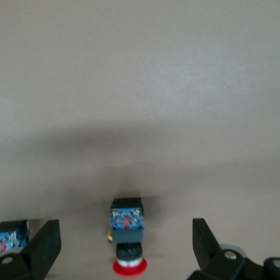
In the picture from the camera on the wrist, what's the up/down difference between the red button @ (127,236) and the gripper's direction line, in cm? 4.6 centimeters down.
Measured only along the gripper's pointing direction, how far away from the fingertips is the red button @ (127,236), in cm? 6.2 centimeters.
